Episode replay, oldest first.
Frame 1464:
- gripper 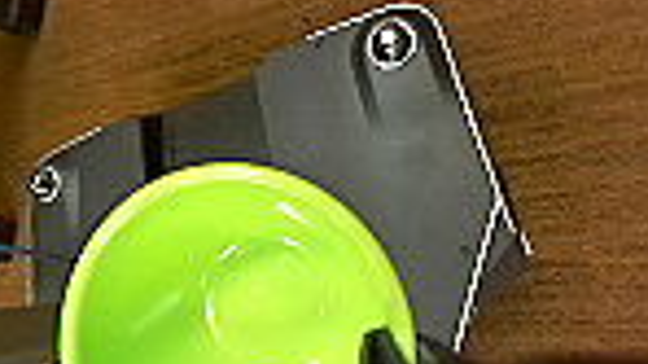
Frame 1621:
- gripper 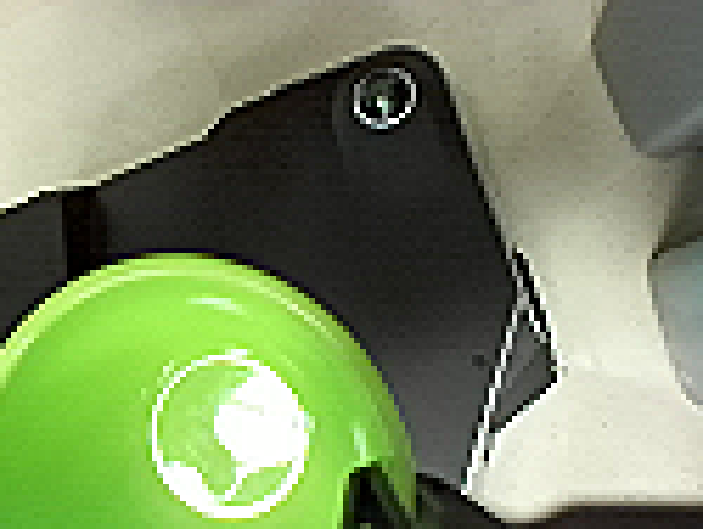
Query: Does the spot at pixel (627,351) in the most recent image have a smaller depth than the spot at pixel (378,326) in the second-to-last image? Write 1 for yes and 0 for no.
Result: 0
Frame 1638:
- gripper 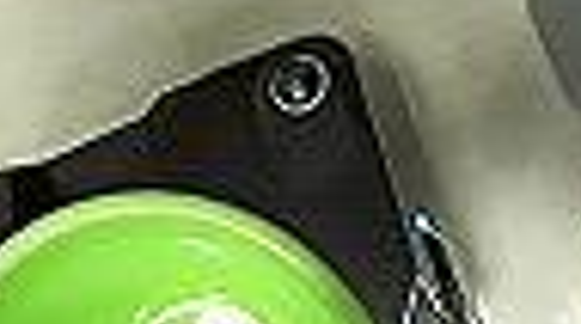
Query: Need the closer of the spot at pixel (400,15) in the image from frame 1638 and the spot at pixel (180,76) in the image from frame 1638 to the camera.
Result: spot at pixel (400,15) in the image from frame 1638
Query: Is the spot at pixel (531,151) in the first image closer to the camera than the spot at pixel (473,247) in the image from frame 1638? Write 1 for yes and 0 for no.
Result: 1
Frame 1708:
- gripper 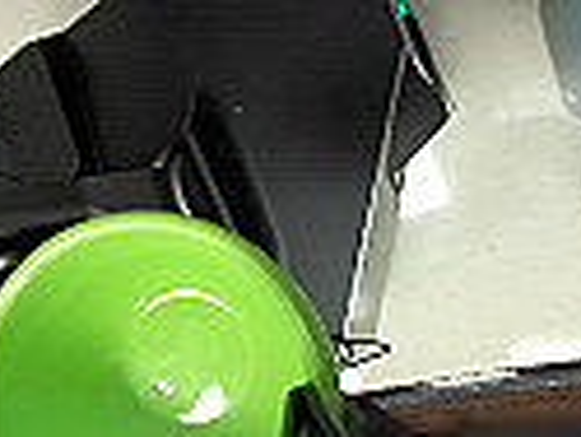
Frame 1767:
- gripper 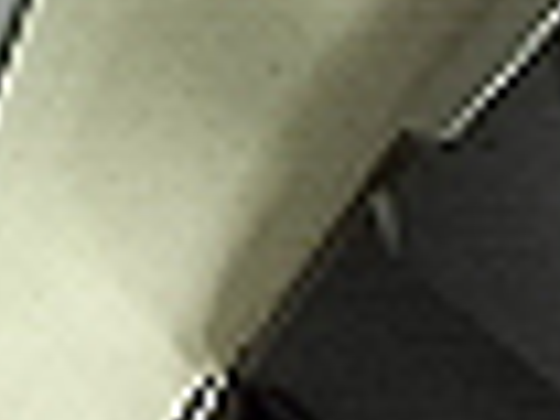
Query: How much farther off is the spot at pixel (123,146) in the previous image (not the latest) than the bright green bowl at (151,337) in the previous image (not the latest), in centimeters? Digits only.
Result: 37.0
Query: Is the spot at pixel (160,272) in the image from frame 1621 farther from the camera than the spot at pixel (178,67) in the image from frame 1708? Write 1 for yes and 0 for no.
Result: 0
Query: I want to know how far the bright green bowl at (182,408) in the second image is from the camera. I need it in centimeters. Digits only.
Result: 17.4
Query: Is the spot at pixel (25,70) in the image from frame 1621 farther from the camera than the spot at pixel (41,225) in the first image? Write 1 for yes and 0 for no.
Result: 1
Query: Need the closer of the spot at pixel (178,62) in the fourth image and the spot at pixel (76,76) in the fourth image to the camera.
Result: spot at pixel (178,62) in the fourth image
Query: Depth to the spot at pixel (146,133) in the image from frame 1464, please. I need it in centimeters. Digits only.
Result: 58.1
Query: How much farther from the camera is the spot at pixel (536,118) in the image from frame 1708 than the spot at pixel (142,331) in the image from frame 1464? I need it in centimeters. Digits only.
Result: 47.1
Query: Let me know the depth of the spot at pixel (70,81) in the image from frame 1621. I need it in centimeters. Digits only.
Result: 88.2
